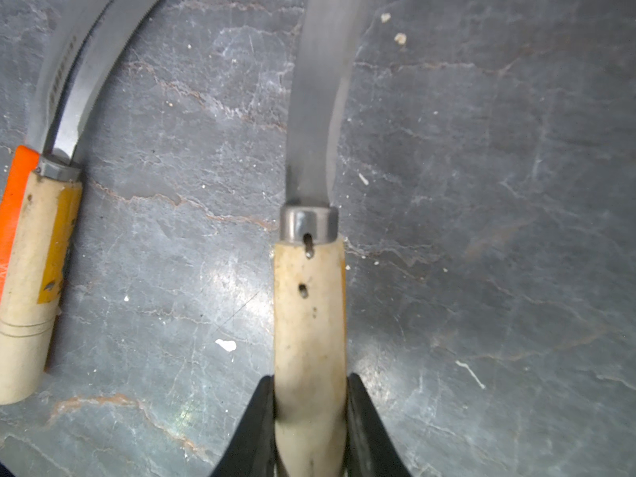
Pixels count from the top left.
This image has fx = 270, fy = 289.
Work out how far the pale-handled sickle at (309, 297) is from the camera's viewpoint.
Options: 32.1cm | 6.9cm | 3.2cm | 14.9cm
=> 6.9cm
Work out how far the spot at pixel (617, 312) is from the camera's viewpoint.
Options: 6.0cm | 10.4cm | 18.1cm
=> 10.4cm
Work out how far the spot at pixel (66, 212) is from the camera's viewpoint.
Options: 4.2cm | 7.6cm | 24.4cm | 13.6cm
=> 13.6cm
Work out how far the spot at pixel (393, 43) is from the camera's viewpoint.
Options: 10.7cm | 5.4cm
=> 10.7cm
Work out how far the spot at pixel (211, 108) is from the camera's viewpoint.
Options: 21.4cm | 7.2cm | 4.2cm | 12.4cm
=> 12.4cm
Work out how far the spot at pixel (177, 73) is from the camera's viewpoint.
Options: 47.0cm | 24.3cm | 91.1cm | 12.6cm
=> 12.6cm
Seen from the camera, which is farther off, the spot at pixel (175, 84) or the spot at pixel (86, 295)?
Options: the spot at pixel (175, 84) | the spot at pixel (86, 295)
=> the spot at pixel (86, 295)
